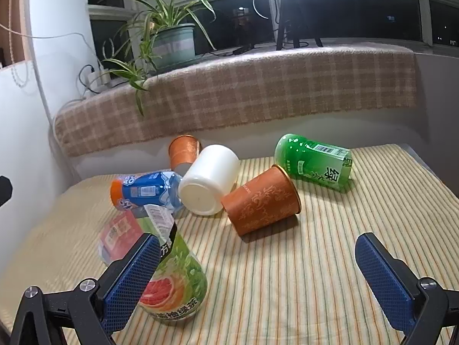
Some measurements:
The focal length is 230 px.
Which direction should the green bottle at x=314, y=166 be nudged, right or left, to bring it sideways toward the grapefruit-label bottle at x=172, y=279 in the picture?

left

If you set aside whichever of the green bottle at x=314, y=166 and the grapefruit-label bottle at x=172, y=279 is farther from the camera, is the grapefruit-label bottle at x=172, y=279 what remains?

yes

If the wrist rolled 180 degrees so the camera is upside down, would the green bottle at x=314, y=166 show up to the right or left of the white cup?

left

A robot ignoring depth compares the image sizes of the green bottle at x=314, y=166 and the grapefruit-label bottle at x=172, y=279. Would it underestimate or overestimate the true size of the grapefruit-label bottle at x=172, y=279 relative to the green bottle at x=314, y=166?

overestimate

